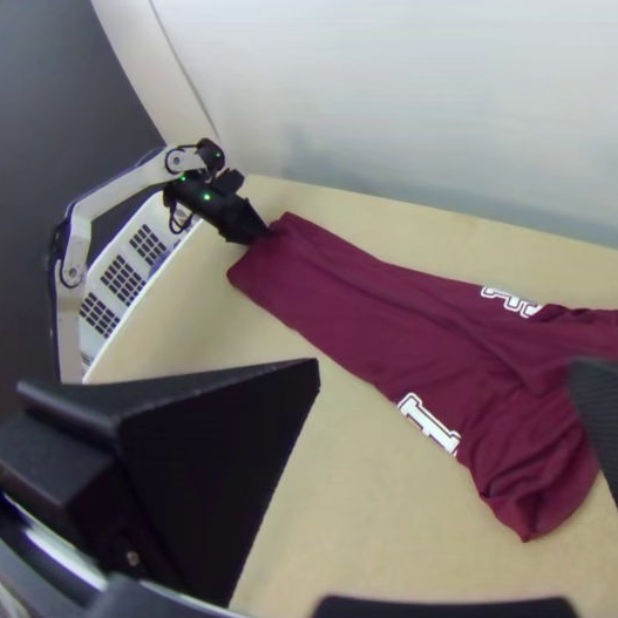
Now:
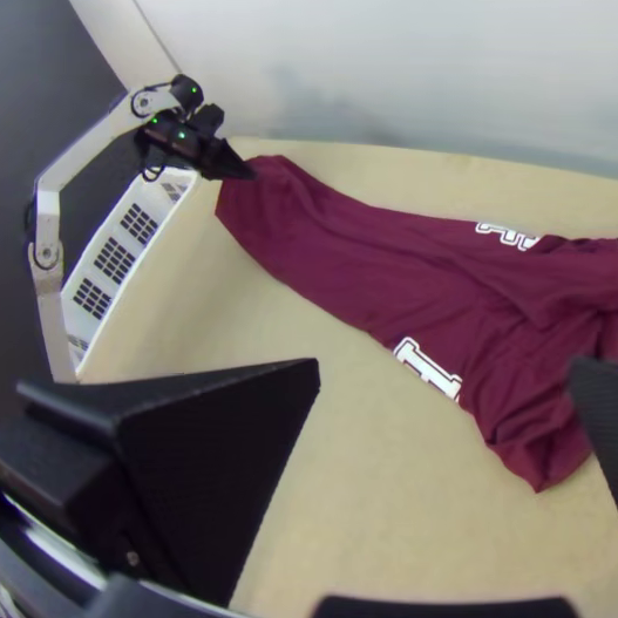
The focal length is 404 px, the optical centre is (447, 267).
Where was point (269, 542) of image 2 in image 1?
[265, 571]
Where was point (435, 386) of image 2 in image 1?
[435, 440]
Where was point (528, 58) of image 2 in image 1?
[541, 125]
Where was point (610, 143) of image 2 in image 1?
[613, 211]
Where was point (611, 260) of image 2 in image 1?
[607, 332]
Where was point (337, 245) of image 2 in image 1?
[347, 296]
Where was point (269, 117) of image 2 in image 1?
[283, 155]
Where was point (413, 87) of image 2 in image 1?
[428, 143]
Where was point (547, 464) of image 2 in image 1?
[535, 518]
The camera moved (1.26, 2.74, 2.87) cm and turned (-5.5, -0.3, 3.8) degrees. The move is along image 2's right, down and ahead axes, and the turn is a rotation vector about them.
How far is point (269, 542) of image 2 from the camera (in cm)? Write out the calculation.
Match in image 1: (265, 571)
Lens distortion: too large to triangulate
Depth by eye ~ 34.7 cm
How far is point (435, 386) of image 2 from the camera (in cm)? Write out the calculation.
Match in image 1: (435, 440)
Lens distortion: too large to triangulate
Depth by eye ~ 41.7 cm
